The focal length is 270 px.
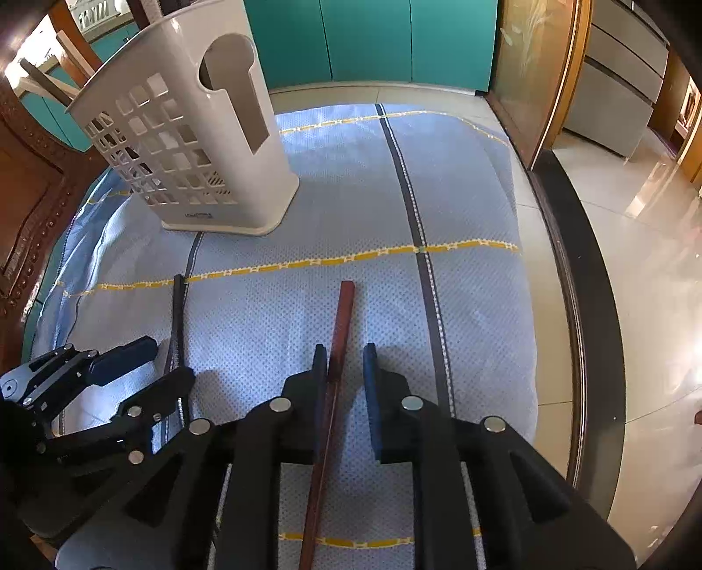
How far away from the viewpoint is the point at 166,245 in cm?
19.4

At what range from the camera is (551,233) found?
0.650 m

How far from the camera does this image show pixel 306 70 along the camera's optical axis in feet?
3.624

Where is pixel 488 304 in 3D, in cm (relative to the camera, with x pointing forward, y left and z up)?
(13.2, -7.6, -1.1)

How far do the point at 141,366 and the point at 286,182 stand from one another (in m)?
0.172

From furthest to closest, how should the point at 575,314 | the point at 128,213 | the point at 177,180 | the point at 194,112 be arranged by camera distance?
1. the point at 575,314
2. the point at 128,213
3. the point at 177,180
4. the point at 194,112

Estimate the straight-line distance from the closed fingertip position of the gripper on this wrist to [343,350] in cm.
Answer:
0.6

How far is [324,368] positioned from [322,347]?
17mm

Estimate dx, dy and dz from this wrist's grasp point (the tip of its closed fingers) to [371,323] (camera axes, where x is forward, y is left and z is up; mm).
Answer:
(9, -11, 16)

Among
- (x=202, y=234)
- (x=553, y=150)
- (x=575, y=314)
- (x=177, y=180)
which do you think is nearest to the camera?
(x=177, y=180)

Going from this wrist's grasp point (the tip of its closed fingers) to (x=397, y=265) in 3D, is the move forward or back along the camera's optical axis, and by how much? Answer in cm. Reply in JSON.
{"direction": "forward", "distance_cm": 2.2}

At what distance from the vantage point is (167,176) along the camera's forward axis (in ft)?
0.460

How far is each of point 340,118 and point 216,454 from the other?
0.276 metres

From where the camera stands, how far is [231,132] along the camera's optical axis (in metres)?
0.117

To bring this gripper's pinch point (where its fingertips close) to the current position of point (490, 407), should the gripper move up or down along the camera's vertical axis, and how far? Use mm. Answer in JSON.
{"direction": "down", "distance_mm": 23}

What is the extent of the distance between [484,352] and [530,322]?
0.127 feet

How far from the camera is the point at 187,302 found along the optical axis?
0.164m

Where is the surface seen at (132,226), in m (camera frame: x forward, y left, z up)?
(0.212, 0.223, 0.061)

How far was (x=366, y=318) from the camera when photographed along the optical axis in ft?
0.459

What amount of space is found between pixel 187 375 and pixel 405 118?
0.890ft

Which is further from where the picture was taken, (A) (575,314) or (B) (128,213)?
(A) (575,314)

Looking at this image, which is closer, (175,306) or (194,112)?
(194,112)

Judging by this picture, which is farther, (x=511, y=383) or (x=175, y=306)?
(x=175, y=306)

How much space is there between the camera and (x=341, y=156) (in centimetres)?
20.7

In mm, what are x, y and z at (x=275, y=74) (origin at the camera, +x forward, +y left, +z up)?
(1130, 399, 1168)

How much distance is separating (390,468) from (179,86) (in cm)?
19.9

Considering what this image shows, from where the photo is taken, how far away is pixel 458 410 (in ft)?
0.358
